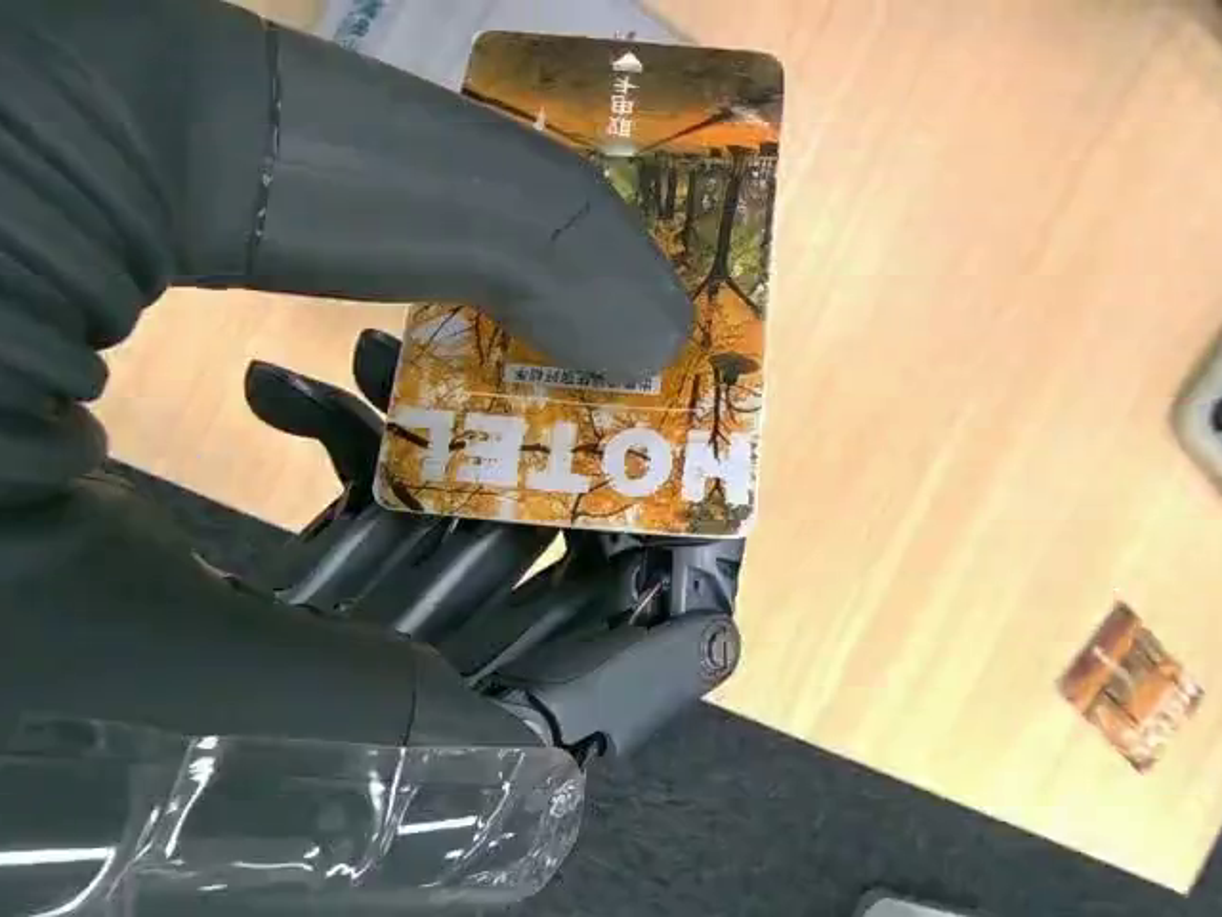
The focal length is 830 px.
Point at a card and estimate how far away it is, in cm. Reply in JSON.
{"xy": [1127, 686], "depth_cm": 40.4}
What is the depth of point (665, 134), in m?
0.13
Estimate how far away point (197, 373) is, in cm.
26.3
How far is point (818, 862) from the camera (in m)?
1.15
